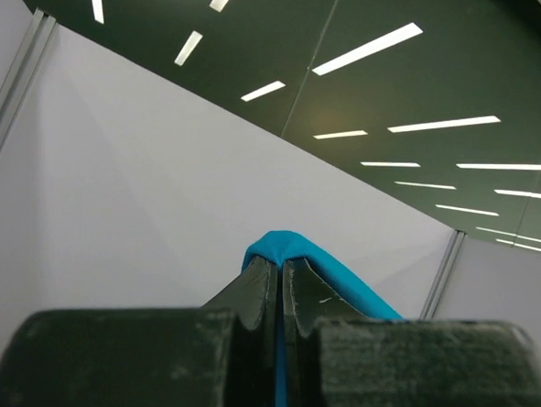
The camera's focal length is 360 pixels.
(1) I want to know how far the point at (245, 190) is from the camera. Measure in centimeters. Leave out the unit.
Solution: 86.7
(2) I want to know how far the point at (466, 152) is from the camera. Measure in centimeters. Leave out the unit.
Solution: 246.7
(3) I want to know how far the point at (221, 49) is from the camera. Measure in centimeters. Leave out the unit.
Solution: 220.6
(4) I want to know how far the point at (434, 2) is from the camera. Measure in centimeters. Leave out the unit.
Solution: 168.4
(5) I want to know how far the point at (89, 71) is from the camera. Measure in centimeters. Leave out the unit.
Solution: 72.9
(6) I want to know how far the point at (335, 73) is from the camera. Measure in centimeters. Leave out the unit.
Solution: 218.1
